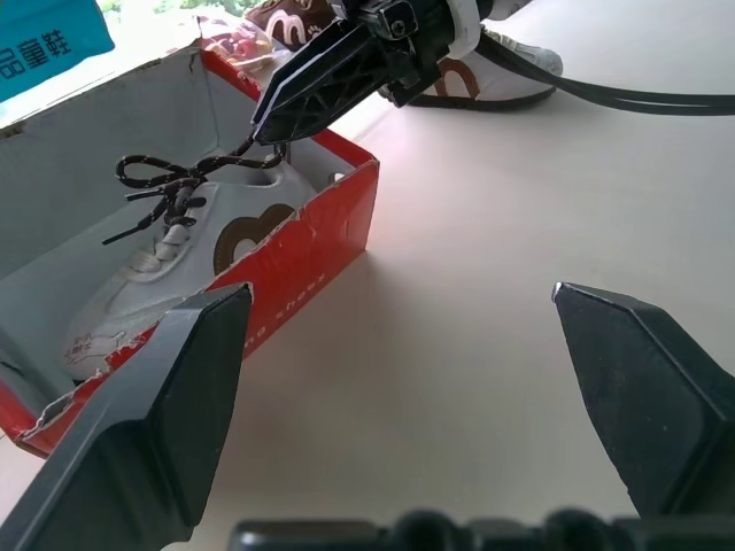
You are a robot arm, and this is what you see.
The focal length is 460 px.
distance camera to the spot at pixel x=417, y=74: 21.3 cm
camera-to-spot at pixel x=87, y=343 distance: 22.6 cm
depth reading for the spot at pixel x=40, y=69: 38.2 cm
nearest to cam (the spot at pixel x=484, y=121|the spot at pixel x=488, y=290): The spot at pixel x=488, y=290
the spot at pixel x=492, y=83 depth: 39.9 cm
